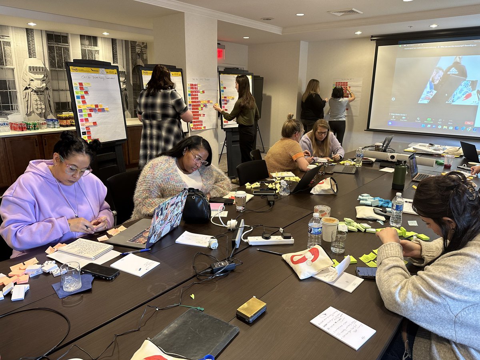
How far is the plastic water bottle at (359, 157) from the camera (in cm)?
366.2
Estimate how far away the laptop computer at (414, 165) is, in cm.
314.3
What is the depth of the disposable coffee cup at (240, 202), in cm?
215.6
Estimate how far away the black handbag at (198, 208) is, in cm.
191.2
